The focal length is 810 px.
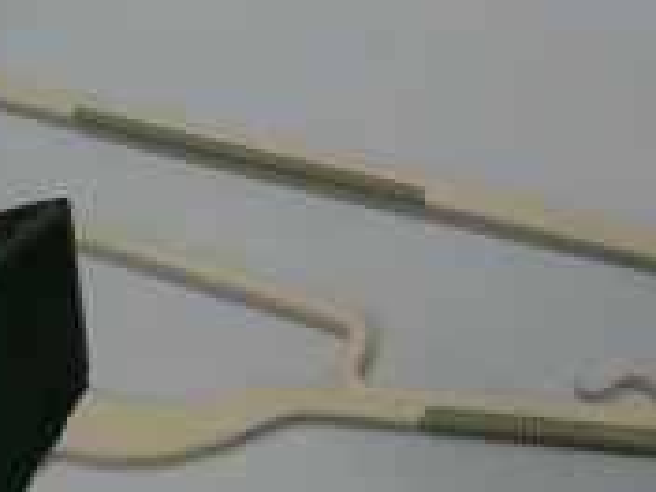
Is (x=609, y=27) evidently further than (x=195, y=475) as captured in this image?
Yes

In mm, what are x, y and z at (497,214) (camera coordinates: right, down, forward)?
(57, -11, 268)

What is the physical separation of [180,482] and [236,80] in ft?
0.56

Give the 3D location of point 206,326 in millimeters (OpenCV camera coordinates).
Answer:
(-37, 24, 259)

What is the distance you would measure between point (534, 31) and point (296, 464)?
0.668 feet

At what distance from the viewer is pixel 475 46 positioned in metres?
0.33

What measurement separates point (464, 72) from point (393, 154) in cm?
5.3

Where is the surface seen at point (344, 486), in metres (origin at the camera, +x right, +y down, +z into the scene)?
(0.005, 0.063, 0.221)

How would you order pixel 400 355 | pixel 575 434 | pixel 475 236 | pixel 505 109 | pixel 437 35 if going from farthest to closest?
pixel 437 35
pixel 505 109
pixel 475 236
pixel 400 355
pixel 575 434

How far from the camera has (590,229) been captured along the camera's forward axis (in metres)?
0.26

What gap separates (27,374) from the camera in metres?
0.08

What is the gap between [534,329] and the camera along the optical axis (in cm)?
24.1

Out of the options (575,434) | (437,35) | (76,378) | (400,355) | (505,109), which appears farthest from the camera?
(437,35)

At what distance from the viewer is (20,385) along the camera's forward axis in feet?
0.26

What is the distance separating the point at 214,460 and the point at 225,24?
0.21m

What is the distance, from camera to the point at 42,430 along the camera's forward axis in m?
0.08

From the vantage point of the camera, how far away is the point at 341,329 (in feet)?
0.82

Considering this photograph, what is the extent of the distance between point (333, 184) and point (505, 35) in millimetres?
106

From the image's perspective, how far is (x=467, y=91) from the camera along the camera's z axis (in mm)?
311

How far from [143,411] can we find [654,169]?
0.18 m

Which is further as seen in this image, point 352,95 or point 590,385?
point 352,95

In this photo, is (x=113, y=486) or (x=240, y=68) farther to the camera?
(x=240, y=68)

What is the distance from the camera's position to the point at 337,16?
35.3cm
